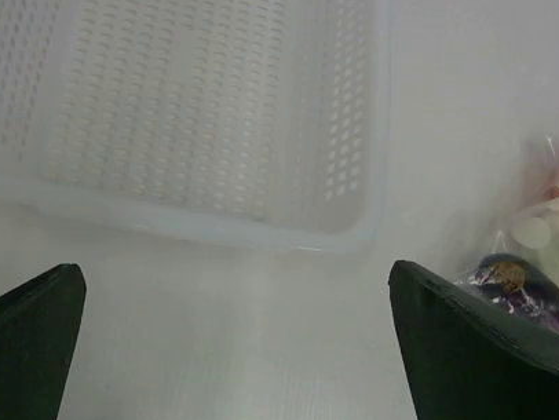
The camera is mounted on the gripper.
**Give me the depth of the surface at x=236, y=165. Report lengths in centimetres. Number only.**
42.5

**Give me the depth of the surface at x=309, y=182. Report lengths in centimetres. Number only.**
41.2

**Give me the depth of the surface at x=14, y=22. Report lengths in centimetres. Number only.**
34.4

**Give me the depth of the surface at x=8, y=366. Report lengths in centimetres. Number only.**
9.9

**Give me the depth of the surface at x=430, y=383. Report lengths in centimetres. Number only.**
12.3

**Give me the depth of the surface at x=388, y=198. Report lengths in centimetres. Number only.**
46.9

